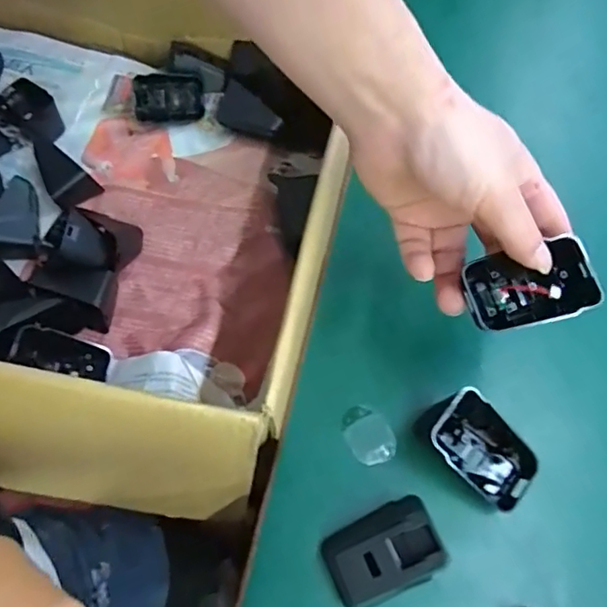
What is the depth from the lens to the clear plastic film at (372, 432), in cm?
34.7
